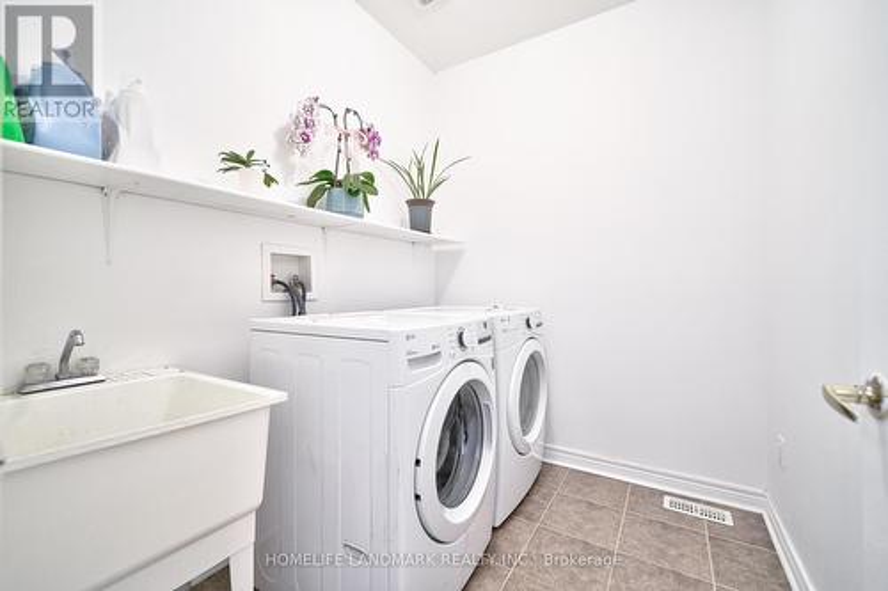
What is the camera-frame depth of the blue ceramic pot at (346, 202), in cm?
160.4
